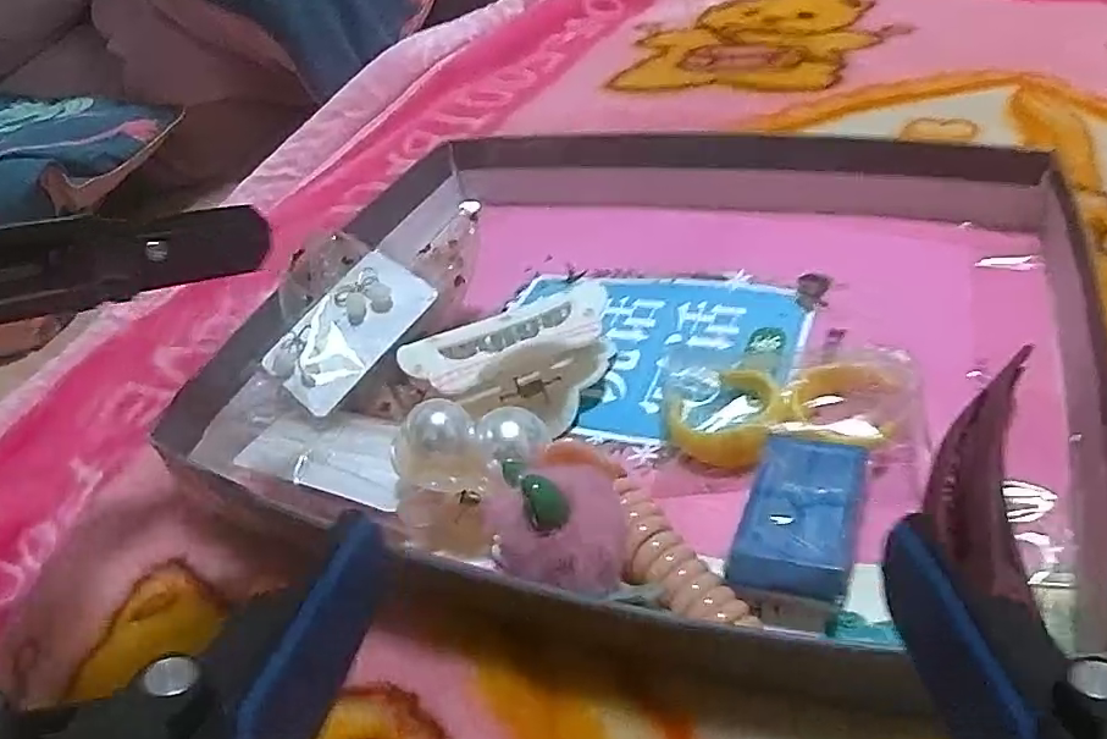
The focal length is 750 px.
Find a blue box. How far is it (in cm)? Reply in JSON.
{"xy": [797, 517], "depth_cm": 17.8}
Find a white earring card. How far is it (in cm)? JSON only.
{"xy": [352, 321], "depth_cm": 26.0}
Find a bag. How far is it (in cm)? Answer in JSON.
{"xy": [762, 411], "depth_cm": 22.7}
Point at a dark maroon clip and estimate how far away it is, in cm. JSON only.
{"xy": [986, 490], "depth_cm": 16.9}
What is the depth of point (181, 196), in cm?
55.4
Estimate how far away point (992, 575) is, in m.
0.148
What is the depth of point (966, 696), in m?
0.079
